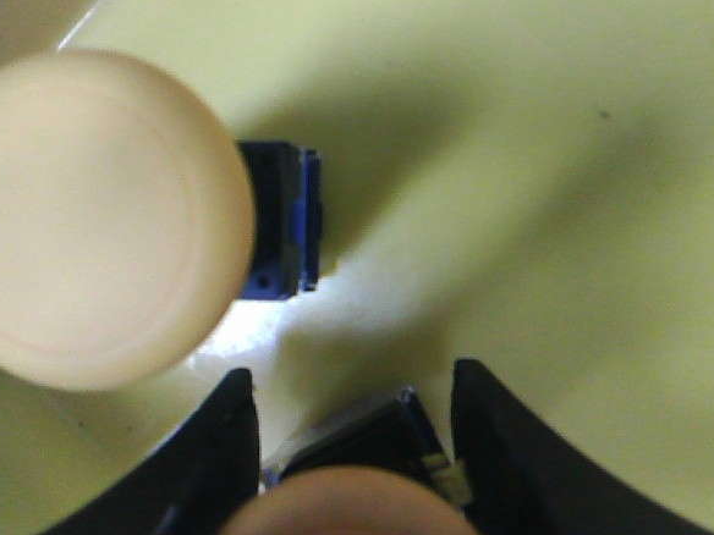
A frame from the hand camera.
0.051 meters — is point (627, 274) closer than that to the camera?
[A] No
[B] Yes

[A]

Distance of point (103, 533) from the lens?
[A] 0.07 meters
[B] 0.04 meters

[A]

If I'm looking through this camera, how far away is point (432, 430)?
[A] 0.12 meters
[B] 0.26 meters

[A]

how far is it point (103, 533) to point (163, 97)
[A] 0.02 meters
[B] 0.05 meters
[C] 0.01 meters

[B]

How far off is point (163, 97) from whoever took this picture?
[A] 0.04 meters
[B] 0.07 meters

[B]

What distance separates point (553, 297) from the camera?
[A] 0.02 meters
[B] 0.13 meters
[C] 0.04 meters
[D] 0.07 meters

[B]

Find the distance between point (362, 345) and the camera.
[A] 0.13 meters
[B] 0.45 meters
[C] 0.30 meters
[D] 0.20 meters

[A]

